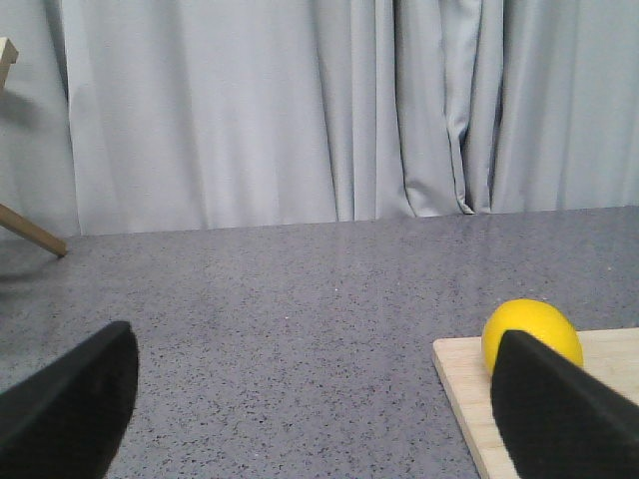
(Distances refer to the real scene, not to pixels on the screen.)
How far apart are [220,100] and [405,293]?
35.7 cm

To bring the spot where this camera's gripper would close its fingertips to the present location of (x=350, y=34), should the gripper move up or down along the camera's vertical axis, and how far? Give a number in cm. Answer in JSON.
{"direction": "up", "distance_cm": 26.8}

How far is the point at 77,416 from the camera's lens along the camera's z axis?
8.7 cm

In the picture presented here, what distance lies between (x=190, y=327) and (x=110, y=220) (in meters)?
0.300

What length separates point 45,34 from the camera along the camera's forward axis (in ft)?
2.044

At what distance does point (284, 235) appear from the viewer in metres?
0.698

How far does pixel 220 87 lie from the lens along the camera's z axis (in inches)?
25.96

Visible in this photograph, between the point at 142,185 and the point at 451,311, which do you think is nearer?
the point at 451,311

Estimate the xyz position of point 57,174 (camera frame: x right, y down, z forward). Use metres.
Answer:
(-0.363, -0.063, 0.686)

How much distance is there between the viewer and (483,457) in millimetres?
315

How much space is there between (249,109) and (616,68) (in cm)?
52.0

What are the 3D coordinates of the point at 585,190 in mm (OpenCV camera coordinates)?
(409, -45, 765)

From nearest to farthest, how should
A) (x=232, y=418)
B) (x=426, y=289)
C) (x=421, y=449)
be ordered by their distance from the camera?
(x=421, y=449), (x=232, y=418), (x=426, y=289)

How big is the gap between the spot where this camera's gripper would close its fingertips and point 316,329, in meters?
0.372

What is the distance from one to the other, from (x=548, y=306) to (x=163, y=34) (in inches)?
21.24

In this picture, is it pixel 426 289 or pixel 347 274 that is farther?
pixel 347 274

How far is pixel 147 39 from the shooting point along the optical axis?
0.621 m

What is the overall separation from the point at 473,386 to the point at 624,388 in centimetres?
11.1

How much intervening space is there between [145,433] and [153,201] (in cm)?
40.1

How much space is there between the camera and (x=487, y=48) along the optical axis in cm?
63.5

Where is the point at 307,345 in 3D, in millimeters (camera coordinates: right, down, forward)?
(-12, 118, 458)

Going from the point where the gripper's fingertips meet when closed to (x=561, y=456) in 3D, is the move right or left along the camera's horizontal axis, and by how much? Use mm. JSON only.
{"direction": "right", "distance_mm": 44}

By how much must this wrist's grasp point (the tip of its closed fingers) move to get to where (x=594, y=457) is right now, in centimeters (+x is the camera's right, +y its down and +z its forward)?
(4.4, 0.5, -3.7)

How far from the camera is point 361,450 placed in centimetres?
34.5

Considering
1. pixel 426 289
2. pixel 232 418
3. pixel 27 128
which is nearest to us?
pixel 232 418

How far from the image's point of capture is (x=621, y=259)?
0.592 m

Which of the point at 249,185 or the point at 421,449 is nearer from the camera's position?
the point at 421,449
